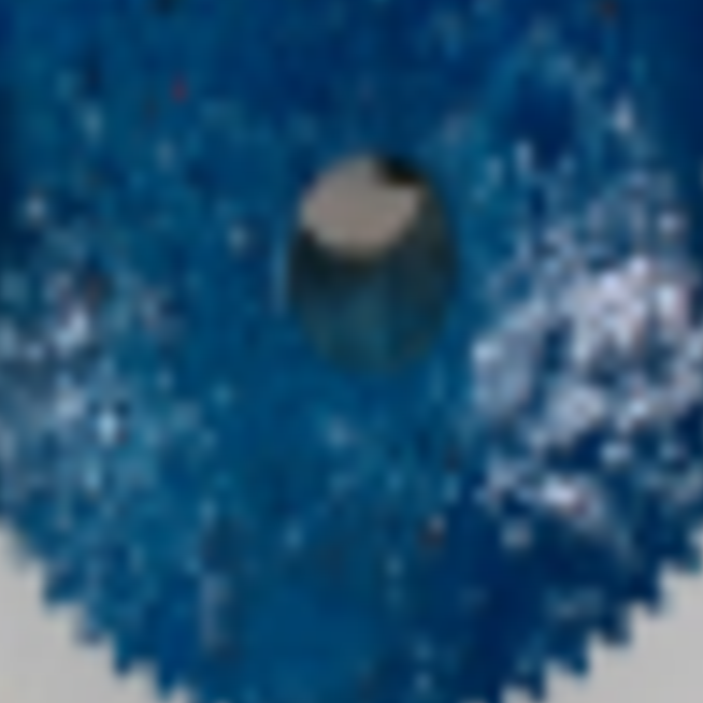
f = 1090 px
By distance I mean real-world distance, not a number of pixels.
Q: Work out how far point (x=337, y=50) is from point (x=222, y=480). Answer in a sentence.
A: The distance is about 0.044 m.
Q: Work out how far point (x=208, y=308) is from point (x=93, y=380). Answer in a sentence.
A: The distance is about 0.014 m.
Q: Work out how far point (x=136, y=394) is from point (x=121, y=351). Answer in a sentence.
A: The distance is about 0.005 m.
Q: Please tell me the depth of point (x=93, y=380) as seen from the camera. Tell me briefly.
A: About 0.103 m.
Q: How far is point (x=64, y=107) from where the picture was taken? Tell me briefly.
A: Estimated at 0.091 m.
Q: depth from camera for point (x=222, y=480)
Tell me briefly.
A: 0.108 m, roughly.
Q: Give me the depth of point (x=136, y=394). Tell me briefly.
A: 0.104 m.
